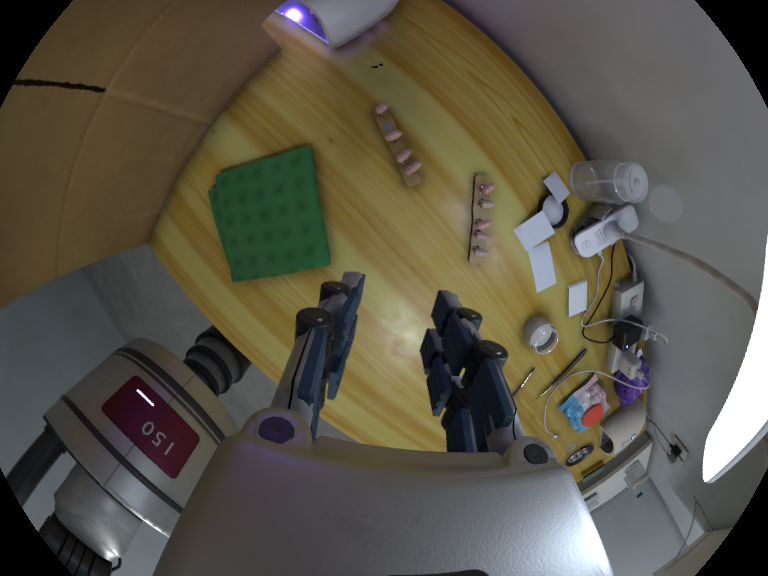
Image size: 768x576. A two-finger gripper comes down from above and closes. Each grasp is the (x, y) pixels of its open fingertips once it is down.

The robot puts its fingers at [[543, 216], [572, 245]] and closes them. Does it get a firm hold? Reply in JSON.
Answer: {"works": false, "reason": "finger_hits_object"}

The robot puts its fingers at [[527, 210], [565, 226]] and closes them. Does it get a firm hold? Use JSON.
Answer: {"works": true}

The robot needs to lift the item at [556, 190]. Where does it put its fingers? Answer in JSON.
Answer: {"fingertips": [[531, 200], [565, 228]]}

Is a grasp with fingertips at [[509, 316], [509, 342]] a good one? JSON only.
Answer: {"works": false, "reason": "misses"}

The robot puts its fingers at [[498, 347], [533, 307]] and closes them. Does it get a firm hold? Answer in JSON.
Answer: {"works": false, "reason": "slips"}

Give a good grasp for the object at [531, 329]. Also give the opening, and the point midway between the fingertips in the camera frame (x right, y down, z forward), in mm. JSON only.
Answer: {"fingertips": [[515, 345], [547, 305]], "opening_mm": 80, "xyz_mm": [224, 58, 340]}

